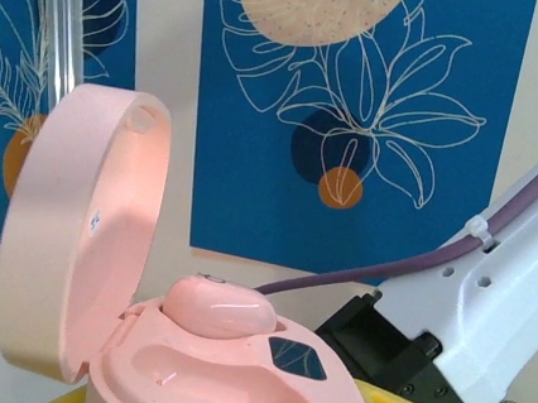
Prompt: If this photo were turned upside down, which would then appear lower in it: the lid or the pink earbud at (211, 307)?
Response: the lid

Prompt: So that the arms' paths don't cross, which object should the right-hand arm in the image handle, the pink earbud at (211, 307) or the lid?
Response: the pink earbud

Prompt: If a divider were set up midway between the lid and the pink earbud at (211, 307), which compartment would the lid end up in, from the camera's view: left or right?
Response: left

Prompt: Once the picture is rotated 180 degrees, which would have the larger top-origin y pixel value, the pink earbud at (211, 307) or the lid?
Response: the lid

